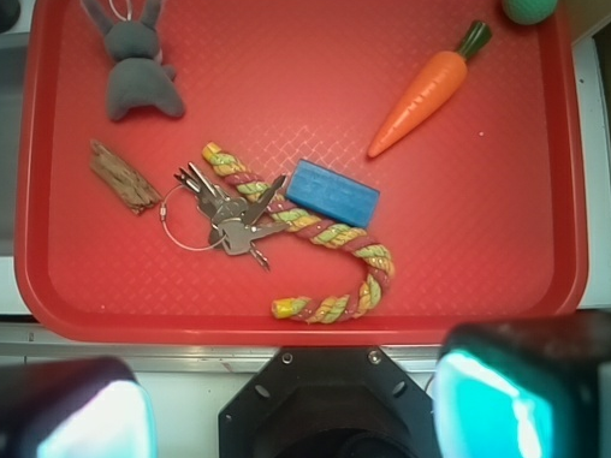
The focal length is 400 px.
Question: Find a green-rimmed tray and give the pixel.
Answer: not visible

Question: Locate a red dimple-textured tray with one point.
Answer: (497, 225)

Question: distance camera the spot at pixel (93, 84)
Roughly is fine. Write numbers in words.
Answer: twelve inches

